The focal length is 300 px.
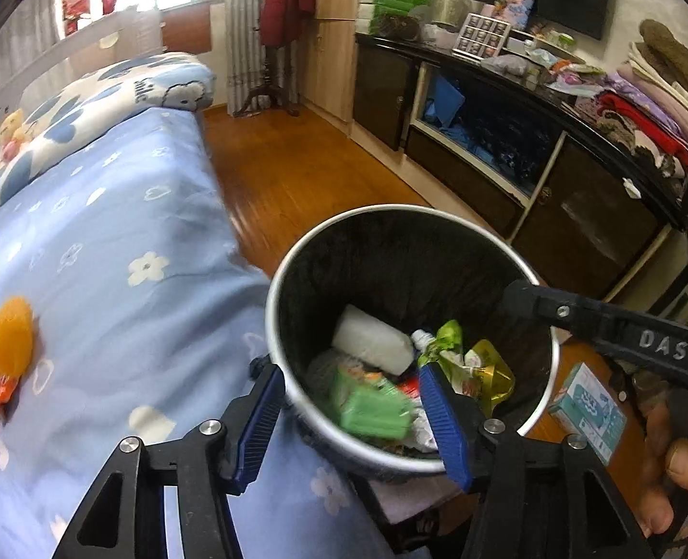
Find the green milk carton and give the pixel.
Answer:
(372, 405)

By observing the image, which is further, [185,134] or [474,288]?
[185,134]

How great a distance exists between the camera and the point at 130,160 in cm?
38.9

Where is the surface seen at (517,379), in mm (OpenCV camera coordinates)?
(126, 71, 183)

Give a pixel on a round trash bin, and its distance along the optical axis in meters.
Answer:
[395, 215], 0.244 meters

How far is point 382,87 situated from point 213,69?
4.446 ft

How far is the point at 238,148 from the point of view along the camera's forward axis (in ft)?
4.769

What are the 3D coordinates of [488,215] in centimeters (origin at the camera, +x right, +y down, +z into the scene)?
(49.0, -22.2, 92.1)

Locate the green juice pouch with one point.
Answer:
(463, 363)

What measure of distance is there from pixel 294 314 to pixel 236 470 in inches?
6.00

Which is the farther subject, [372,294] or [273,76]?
[273,76]

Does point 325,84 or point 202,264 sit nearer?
point 202,264

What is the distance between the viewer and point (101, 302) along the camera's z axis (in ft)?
0.663

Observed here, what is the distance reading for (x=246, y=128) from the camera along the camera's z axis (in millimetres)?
1638

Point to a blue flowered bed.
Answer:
(107, 261)

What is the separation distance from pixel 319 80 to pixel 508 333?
1900 mm

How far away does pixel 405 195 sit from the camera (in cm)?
122.3

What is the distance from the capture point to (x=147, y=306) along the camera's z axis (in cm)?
20.7

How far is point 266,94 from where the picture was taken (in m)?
1.777

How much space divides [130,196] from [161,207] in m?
0.072

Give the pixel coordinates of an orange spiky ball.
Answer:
[8,337]

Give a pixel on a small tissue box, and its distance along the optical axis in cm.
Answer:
[587,411], 59.8 cm

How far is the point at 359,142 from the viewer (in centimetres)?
149.1
